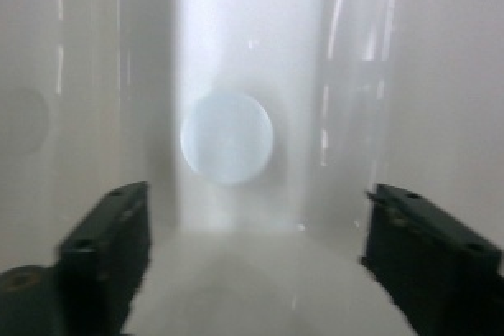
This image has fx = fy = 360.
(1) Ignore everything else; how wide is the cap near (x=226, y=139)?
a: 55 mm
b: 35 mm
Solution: a
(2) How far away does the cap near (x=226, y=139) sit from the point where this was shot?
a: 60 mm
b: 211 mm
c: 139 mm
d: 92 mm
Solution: b
